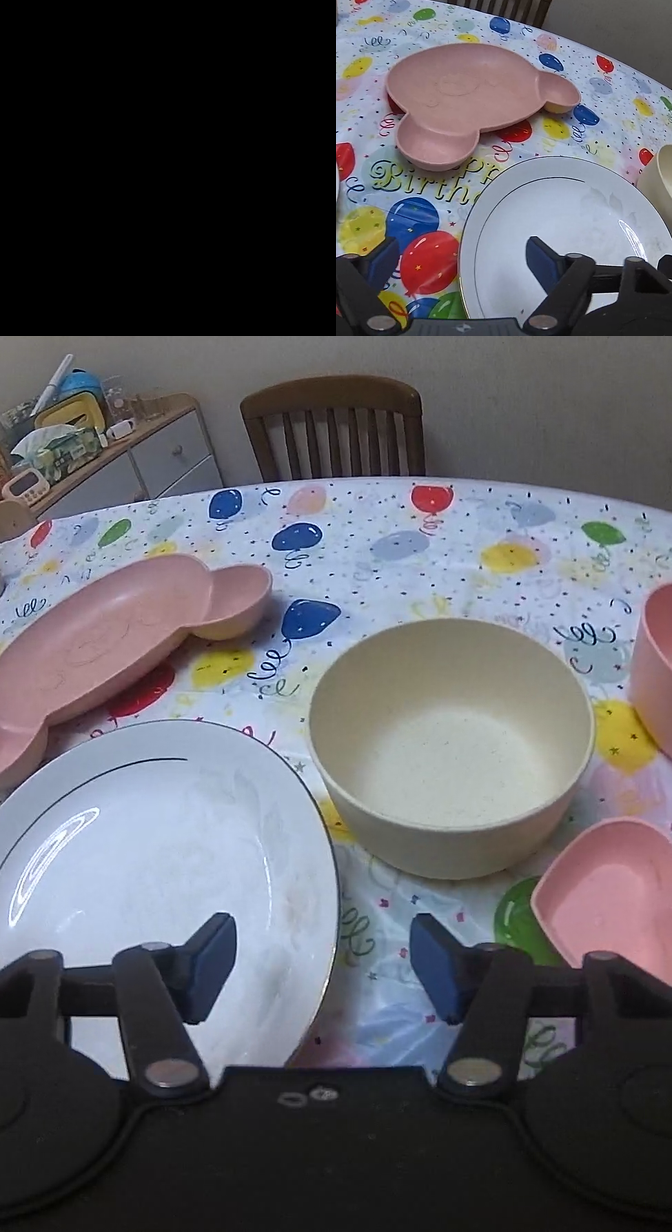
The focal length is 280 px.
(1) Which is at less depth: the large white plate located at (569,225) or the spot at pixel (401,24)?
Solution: the large white plate located at (569,225)
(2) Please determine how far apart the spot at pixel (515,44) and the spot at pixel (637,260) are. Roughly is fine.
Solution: 417 millimeters
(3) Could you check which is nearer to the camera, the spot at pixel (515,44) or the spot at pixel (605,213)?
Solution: the spot at pixel (605,213)
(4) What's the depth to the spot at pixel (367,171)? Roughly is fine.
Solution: 216 millimeters
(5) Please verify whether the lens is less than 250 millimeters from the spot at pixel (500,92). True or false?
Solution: false
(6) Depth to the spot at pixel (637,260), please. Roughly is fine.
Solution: 98 millimeters
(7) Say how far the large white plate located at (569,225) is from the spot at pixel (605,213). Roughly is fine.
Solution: 44 millimeters
